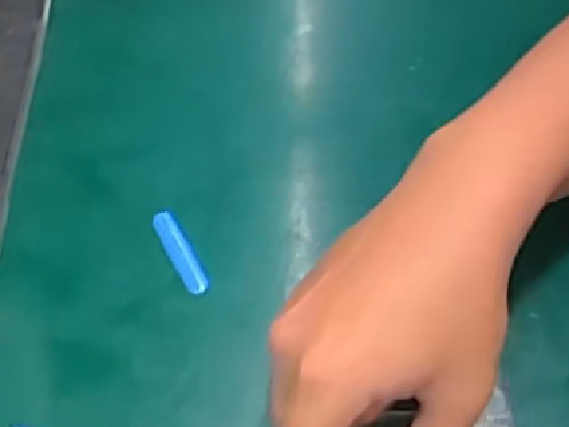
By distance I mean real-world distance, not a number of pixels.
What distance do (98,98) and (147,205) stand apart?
0.084 metres

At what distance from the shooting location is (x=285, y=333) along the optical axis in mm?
327

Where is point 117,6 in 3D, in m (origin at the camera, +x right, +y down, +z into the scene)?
(-0.101, -0.126, 0.539)

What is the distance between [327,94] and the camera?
497mm

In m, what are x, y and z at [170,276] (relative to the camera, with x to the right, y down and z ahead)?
(-0.056, 0.031, 0.434)

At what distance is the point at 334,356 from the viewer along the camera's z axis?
30.3 centimetres

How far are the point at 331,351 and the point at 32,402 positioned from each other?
0.539 feet

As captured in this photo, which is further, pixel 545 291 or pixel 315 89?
pixel 315 89

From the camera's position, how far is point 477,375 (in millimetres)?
317

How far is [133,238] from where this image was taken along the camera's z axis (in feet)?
1.462

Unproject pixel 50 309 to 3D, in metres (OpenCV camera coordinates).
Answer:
(-0.112, 0.046, 0.423)

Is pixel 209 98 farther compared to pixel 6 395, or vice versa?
pixel 209 98

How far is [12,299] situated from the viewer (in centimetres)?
42.8

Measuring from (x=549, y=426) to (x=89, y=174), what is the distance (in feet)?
0.877

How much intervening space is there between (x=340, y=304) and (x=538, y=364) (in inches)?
5.07

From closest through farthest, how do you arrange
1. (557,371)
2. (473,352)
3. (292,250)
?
(473,352) → (557,371) → (292,250)

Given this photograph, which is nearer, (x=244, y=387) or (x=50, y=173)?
(x=244, y=387)

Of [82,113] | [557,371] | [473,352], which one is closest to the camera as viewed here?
[473,352]

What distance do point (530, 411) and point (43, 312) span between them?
0.232 metres

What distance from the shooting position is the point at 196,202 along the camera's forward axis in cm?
46.2

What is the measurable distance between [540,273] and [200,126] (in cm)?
20.3

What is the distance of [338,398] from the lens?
30.5 cm

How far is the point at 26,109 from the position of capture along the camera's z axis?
19.42 inches
